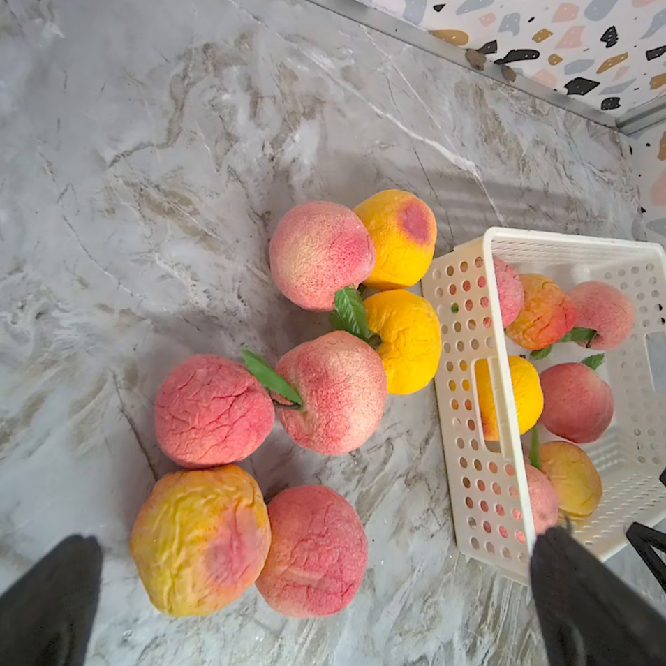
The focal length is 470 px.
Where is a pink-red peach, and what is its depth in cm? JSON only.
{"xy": [312, 576], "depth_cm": 25.7}
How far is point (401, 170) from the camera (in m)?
0.439
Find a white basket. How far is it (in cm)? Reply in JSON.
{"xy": [652, 439], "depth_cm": 55.2}
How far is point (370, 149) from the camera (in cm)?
42.1
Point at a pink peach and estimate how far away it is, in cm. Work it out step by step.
Pixel: (321, 247)
Edges: (279, 287), (359, 218)
Apparent size = √((359 − 279)² + (287 − 218)²) = 106 px
True size ≈ 6.7 cm
Depth = focal length × true size / apparent size = 470 × 6.7 / 106 = 29.7 cm
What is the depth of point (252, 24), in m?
0.370
